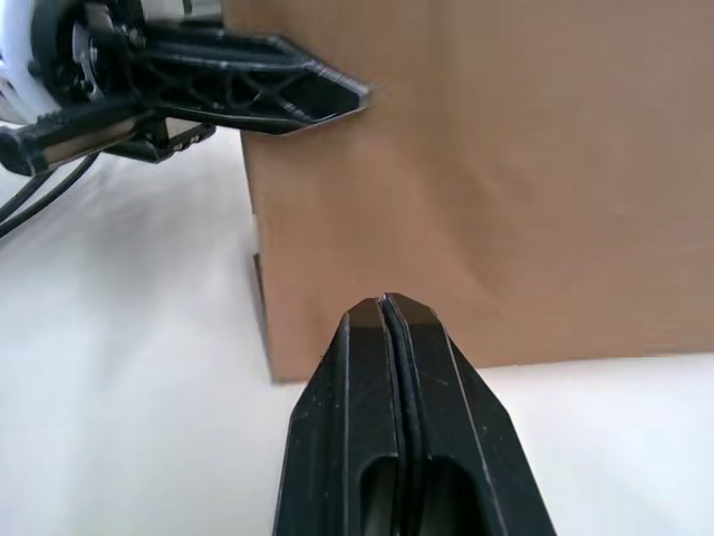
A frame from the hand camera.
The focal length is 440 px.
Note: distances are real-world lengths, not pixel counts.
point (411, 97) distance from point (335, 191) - 3.6 centimetres
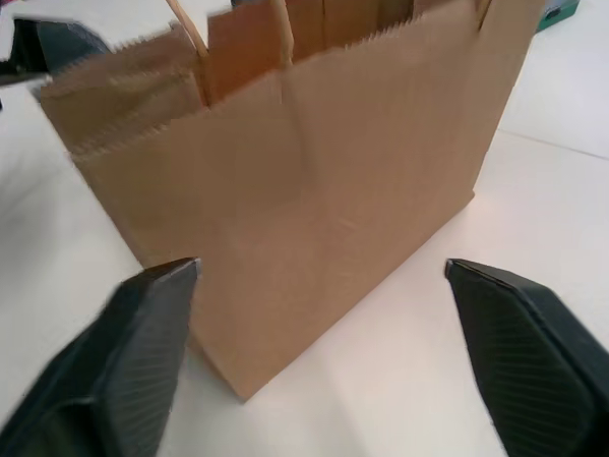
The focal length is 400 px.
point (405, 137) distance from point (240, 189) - 8.0 centimetres
